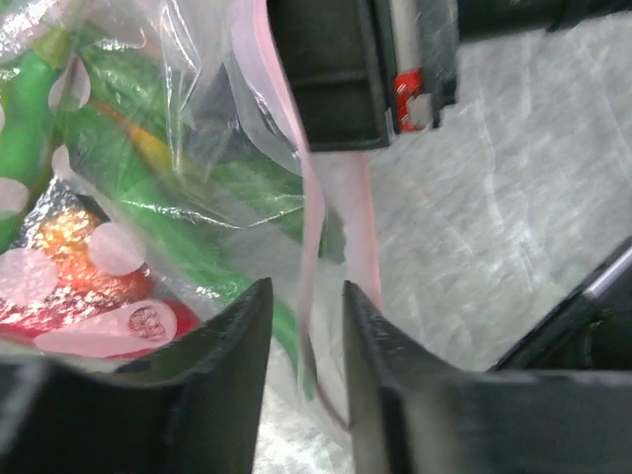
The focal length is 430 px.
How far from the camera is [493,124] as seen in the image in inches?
13.81

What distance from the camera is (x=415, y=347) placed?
0.088 meters

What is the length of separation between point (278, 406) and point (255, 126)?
219 millimetres

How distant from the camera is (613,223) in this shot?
361 millimetres

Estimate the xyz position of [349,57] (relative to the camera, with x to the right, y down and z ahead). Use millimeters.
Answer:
(10, -55, 130)

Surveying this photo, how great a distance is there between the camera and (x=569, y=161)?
35.9 centimetres

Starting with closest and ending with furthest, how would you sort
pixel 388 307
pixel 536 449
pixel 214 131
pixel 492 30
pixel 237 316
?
1. pixel 536 449
2. pixel 237 316
3. pixel 492 30
4. pixel 214 131
5. pixel 388 307

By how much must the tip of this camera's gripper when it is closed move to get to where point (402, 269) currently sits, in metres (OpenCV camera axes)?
(0.069, 0.006, 0.179)

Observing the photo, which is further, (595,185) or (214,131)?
(595,185)

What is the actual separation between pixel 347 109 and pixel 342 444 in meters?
0.259

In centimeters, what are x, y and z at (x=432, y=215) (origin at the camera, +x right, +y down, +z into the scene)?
(9.2, -1.7, 33.6)

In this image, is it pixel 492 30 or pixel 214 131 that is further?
pixel 214 131

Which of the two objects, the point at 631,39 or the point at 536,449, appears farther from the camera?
the point at 631,39

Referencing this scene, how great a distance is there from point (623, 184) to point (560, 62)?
4.75 inches

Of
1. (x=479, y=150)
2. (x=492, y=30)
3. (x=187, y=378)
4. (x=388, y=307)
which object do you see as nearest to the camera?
(x=187, y=378)

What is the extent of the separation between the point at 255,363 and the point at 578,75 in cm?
40.2

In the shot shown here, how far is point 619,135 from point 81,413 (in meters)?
0.455

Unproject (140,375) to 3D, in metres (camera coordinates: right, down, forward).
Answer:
(-0.028, 0.022, 0.069)

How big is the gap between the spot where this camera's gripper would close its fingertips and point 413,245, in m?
0.198

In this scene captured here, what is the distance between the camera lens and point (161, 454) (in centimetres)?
5.4

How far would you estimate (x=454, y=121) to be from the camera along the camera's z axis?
34.5cm

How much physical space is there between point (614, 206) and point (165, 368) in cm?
41.0

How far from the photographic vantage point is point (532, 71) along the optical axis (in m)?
0.361

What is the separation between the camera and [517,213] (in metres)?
0.348

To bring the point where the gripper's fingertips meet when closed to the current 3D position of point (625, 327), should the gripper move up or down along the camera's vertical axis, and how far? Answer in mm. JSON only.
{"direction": "down", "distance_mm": 48}

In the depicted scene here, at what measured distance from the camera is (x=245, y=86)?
14.9 cm

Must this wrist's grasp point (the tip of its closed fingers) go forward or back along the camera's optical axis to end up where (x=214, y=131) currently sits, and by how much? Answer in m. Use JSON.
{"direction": "forward", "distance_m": 0.019}
